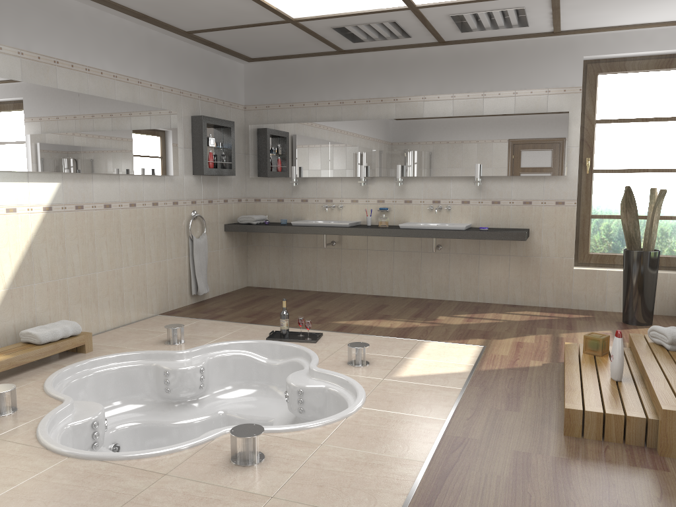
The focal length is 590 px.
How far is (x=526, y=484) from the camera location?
2.37m

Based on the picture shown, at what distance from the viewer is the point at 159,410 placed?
13.6 ft

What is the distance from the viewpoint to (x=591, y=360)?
358 centimetres

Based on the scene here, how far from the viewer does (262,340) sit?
4.50 metres

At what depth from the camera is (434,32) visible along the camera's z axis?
17.4 feet

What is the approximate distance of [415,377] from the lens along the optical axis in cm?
369

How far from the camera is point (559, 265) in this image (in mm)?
5764

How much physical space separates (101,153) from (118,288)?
3.78 ft

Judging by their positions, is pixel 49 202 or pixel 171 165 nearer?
pixel 49 202

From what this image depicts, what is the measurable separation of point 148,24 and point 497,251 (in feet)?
12.8

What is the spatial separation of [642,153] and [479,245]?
1.74 metres

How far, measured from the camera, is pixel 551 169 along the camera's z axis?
5619mm

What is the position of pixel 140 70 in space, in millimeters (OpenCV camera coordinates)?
(-1734, -1606, 5152)

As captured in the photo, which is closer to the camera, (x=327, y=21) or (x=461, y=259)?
(x=327, y=21)

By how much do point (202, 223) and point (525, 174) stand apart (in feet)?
10.8

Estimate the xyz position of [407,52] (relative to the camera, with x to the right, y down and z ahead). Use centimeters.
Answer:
(72, -209, 608)

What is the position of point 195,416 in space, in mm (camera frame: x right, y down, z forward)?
(-993, 1136, 4085)

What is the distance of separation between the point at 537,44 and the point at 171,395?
456 cm

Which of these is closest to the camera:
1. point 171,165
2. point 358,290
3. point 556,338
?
point 556,338

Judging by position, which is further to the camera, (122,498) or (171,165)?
(171,165)

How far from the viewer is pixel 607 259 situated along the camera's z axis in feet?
18.9

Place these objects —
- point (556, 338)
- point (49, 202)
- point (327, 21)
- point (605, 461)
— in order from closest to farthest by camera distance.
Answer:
1. point (605, 461)
2. point (49, 202)
3. point (556, 338)
4. point (327, 21)

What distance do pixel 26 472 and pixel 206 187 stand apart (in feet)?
13.2
